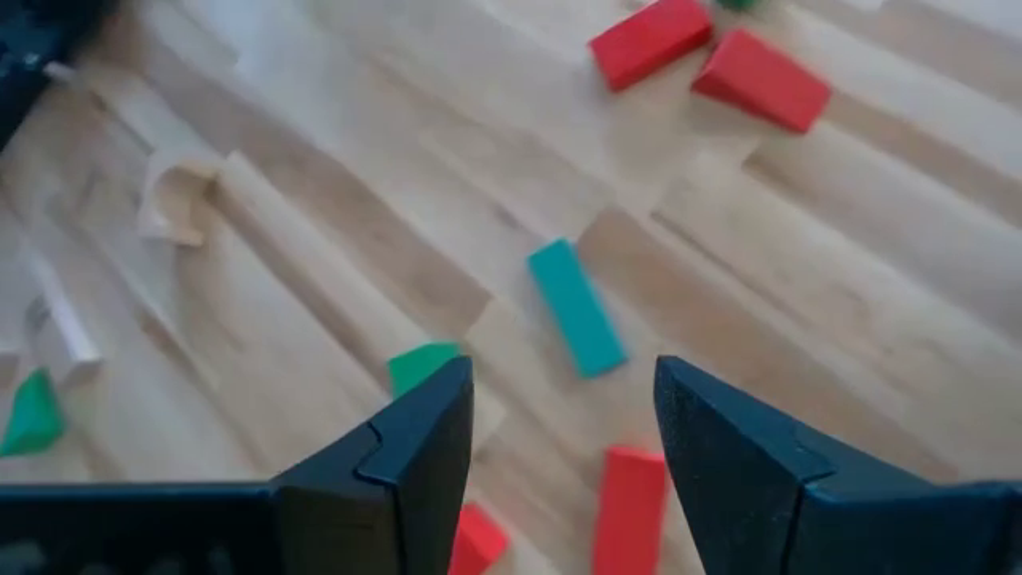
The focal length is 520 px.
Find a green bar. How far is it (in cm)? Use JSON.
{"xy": [577, 307], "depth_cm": 27.5}
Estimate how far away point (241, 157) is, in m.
0.375
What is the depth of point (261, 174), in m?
0.367
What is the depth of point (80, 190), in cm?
42.3
